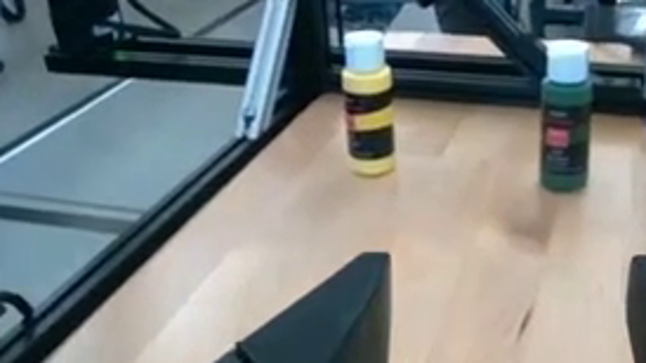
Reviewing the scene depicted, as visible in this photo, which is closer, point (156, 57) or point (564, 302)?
point (564, 302)

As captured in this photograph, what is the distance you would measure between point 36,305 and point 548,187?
1.049ft

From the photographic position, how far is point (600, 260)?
1.421ft

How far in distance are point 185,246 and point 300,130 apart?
0.175 meters

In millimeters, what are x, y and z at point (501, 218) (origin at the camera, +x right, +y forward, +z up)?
(115, 485, -24)

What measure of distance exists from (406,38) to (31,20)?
3640 mm

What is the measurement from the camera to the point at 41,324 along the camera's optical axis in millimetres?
435

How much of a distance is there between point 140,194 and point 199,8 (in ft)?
6.145

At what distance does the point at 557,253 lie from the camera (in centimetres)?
44.3

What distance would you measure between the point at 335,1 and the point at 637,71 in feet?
0.924

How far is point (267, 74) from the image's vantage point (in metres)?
0.645

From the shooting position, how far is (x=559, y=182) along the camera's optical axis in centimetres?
50.3

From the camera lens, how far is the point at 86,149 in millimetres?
2664

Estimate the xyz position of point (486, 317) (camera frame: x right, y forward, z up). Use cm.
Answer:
(8.7, 39.9, -7.2)

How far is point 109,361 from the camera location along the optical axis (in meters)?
0.405

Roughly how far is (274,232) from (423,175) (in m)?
0.119

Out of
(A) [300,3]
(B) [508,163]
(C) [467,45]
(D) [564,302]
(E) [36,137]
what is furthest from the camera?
(E) [36,137]

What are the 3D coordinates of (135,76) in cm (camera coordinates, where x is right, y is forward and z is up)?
(-17.9, 78.4, 10.3)

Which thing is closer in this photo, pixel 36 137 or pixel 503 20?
pixel 503 20

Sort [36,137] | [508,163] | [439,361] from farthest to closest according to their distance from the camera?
[36,137]
[508,163]
[439,361]

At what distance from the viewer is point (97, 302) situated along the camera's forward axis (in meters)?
0.465

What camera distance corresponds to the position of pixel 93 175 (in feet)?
8.171

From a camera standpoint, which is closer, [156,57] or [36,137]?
[156,57]
